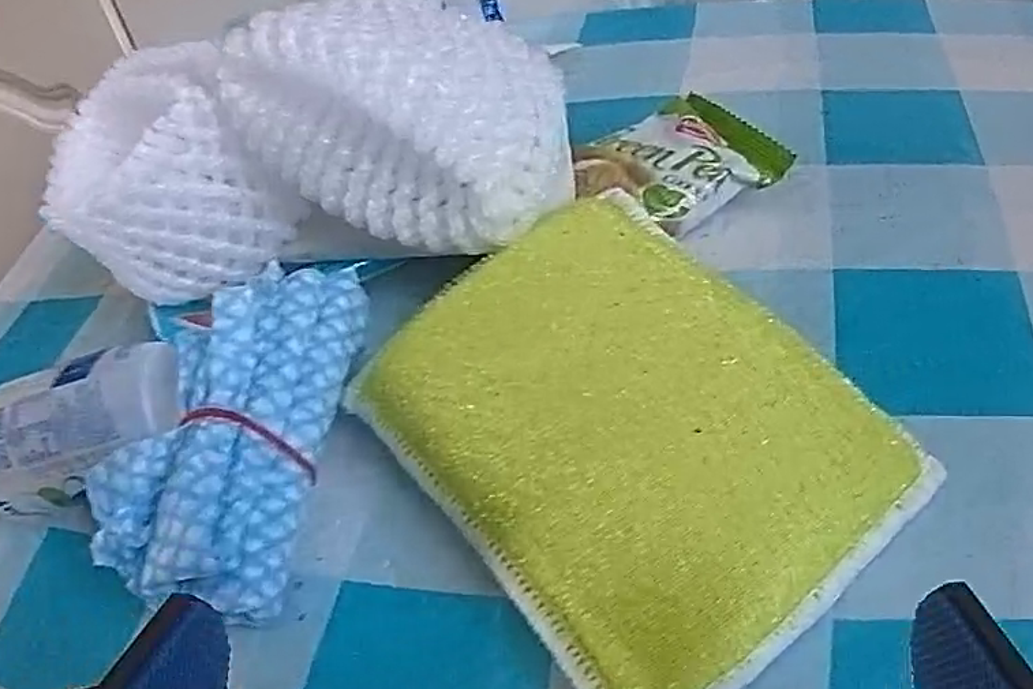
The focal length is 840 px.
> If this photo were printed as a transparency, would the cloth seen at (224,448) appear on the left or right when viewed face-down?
Right
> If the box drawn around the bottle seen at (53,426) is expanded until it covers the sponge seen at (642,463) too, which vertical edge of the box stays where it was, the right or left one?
Left
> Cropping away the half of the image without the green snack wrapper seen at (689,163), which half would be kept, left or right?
Right
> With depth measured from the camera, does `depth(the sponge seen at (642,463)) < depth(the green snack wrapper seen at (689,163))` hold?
Yes
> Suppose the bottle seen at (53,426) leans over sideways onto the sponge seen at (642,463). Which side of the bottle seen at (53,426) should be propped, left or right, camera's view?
Right
